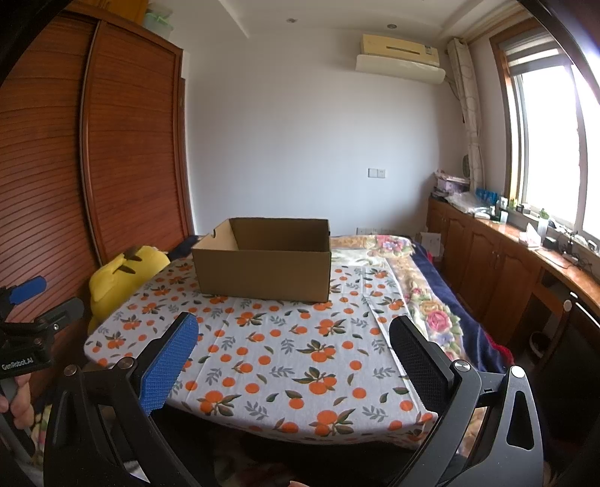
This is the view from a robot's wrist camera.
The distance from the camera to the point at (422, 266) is 114 cm.
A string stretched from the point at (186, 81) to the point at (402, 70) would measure 220 cm.
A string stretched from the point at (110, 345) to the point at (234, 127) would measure 219 cm.
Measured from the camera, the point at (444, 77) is 149 cm away.
